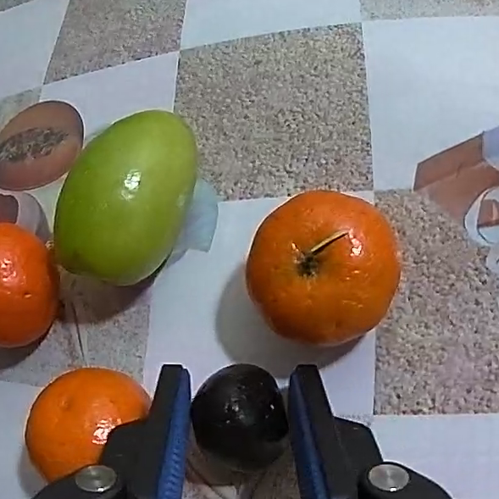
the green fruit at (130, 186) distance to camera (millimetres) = 135
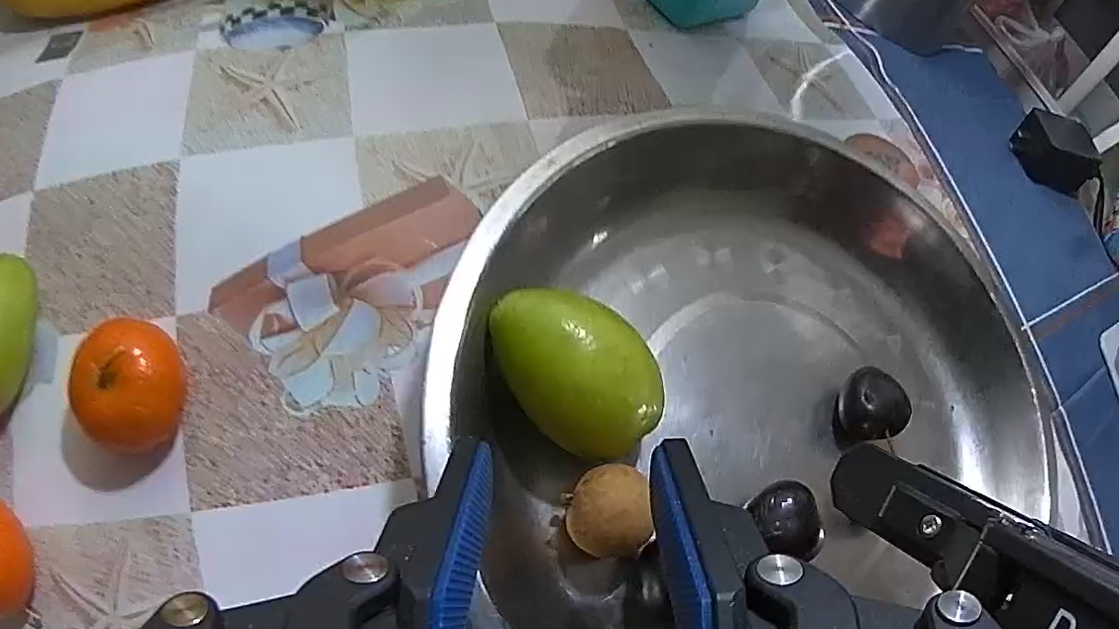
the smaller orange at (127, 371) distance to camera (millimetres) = 127
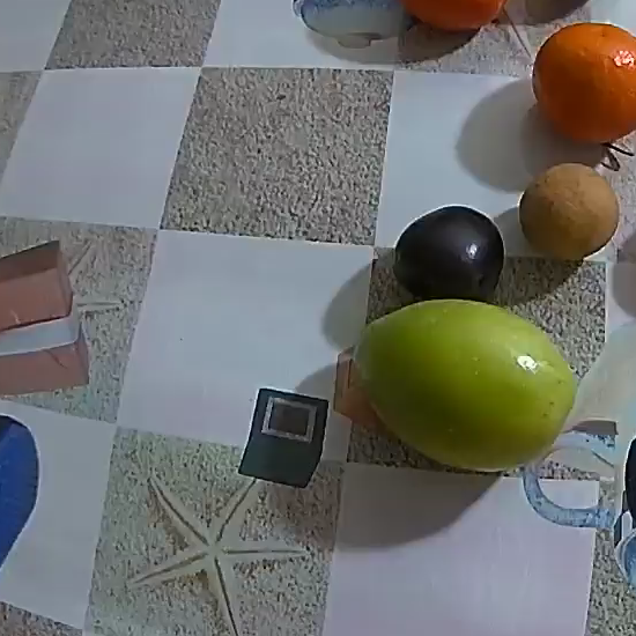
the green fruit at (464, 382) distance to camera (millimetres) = 151
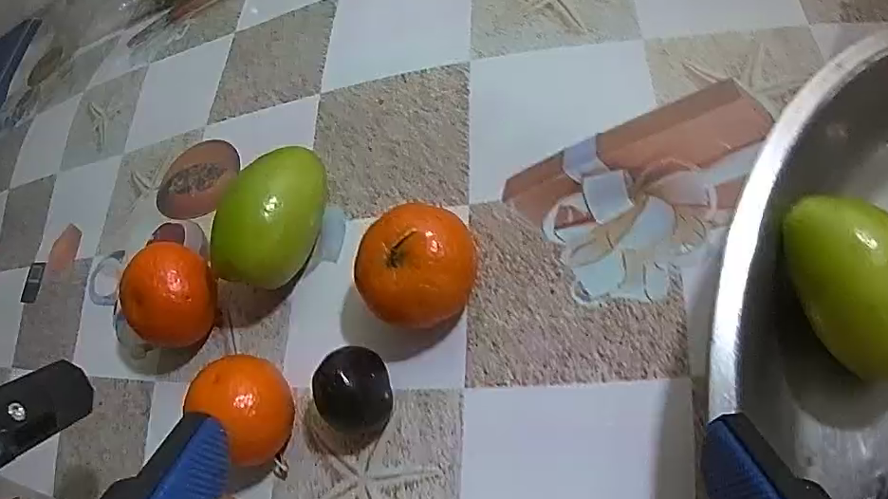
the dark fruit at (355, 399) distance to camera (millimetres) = 161
